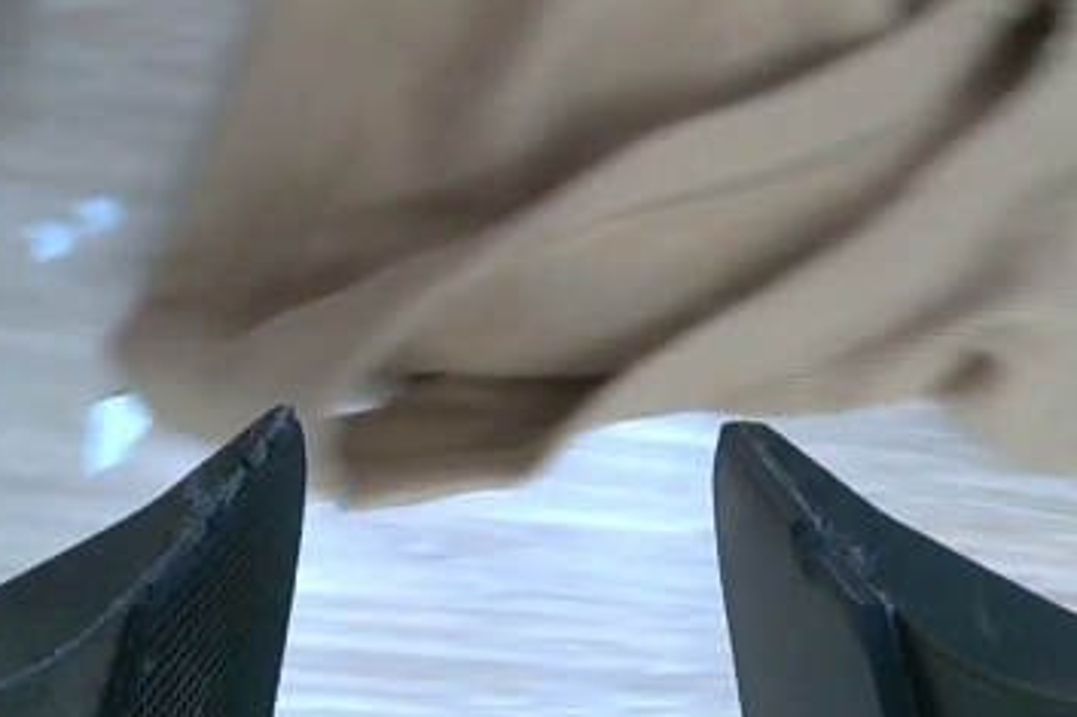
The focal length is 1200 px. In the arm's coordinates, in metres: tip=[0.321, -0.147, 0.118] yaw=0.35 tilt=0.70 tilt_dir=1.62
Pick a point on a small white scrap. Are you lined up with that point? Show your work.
Small white scrap: at (120, 422)
Going straight down, the gripper lands at: (416, 299)
Gap right in the image ≈ -0.057 m
Gap up in the image ≈ -0.029 m
Image right, in the arm's axes = (cos(yaw), sin(yaw)) = (cos(0.35), sin(0.35)) = (0.939, 0.343)
Image up, in the arm's axes = (-sin(yaw), cos(yaw)) = (-0.343, 0.939)
Move = gap right × image right + gap up × image up = -0.057 × (0.939, 0.343) + (-0.029) × (-0.343, 0.939) = (-0.044, -0.047) m
Goal = tip + move = (0.321, -0.147) + (-0.044, -0.047) = (0.277, -0.194) m
Distance to move = √((-0.044)² + (-0.047)²) = 0.064 m
Lined up (within 0.02 m)? 0.064 ≥ 0.02, so no
